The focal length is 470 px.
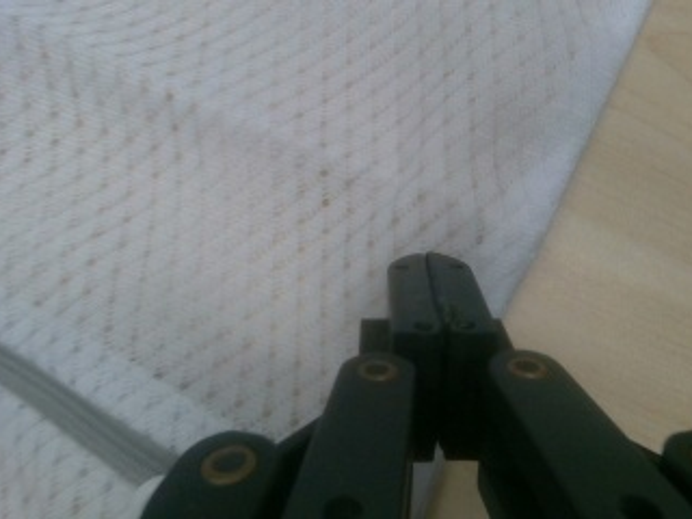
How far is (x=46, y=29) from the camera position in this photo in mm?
147

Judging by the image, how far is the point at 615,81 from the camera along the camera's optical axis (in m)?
0.13

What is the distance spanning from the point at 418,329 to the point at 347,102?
0.09 m

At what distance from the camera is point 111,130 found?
142 mm

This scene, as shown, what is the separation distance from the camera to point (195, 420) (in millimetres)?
127

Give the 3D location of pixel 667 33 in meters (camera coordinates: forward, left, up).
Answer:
(0.134, -0.097, 0.068)

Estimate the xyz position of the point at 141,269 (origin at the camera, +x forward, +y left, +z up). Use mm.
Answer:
(135, 56, -3)

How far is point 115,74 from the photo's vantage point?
14.4cm

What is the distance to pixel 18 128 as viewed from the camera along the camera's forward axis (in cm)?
14.4

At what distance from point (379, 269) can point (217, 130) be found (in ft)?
0.20

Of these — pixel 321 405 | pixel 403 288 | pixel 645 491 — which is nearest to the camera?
pixel 645 491

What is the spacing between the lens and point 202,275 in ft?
0.44

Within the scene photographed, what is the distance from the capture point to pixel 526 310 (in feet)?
0.41

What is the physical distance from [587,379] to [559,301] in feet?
0.07

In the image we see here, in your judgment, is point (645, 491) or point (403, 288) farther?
point (403, 288)

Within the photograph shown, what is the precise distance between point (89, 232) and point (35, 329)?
1.17 inches

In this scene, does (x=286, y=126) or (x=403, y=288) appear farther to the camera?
(x=286, y=126)

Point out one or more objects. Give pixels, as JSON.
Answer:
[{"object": "mesh", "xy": [195, 195]}]
